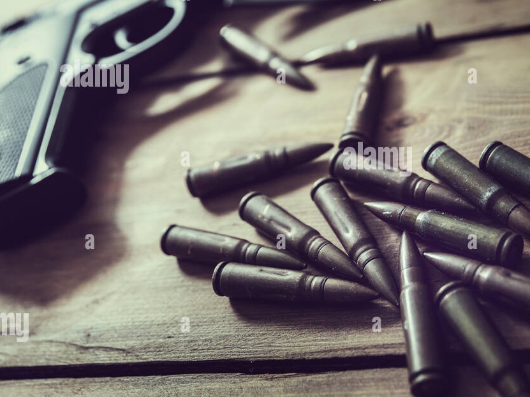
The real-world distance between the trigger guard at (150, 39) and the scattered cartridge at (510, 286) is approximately 212 mm.
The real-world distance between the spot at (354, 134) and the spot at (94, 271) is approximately 105 mm.
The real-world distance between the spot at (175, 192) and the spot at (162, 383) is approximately 84 mm.
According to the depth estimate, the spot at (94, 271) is 278 mm from the camera.
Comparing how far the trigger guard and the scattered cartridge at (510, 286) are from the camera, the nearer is the scattered cartridge.
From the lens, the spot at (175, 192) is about 297 mm away.
